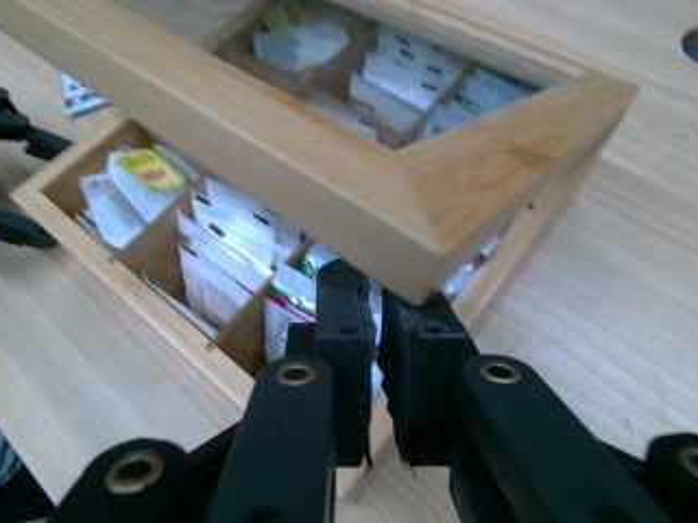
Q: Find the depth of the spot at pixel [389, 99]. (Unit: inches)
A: It's roughly 10.3 in from the lens.
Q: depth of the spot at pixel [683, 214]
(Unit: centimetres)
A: The camera is 29.8 cm from the spot at pixel [683, 214].
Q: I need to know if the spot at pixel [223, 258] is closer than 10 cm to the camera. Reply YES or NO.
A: NO.
